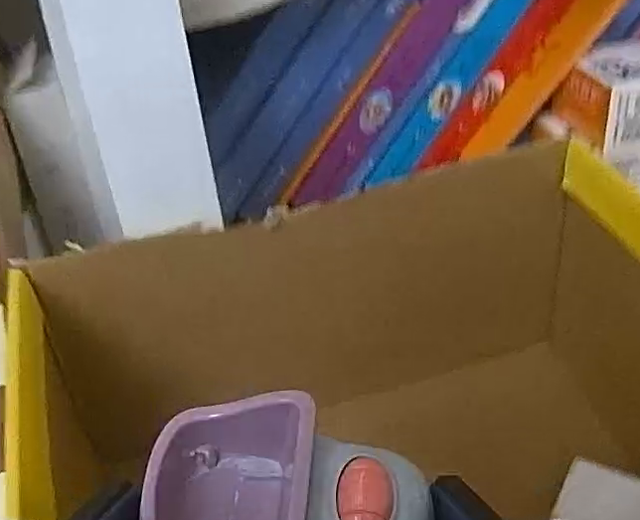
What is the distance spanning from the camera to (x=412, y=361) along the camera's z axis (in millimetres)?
351

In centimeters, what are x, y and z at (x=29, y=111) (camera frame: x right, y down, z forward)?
(-13.4, -7.1, 32.2)

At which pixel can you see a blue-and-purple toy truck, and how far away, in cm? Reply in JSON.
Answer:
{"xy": [282, 518], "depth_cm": 12.2}

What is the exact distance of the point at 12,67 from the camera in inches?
13.38

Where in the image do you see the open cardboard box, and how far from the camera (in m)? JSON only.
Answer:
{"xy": [634, 235], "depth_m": 0.273}

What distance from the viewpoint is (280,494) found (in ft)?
0.409

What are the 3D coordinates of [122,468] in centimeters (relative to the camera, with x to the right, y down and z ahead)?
(-9.1, 9.6, 32.6)

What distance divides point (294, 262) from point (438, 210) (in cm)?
6.3

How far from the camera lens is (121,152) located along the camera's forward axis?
263 millimetres

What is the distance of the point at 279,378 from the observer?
13.01 inches

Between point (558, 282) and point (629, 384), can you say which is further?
point (558, 282)

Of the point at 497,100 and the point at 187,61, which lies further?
the point at 497,100

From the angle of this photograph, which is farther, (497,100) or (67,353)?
(497,100)

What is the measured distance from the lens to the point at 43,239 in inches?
14.00

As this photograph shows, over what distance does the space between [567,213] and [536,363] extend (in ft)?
0.280

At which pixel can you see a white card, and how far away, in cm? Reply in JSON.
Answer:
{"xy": [619, 503], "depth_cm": 26.0}

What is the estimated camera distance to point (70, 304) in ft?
0.905

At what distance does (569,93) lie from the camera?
380 millimetres

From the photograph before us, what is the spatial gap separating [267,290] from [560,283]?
5.68 inches

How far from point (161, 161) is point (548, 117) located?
0.768 ft
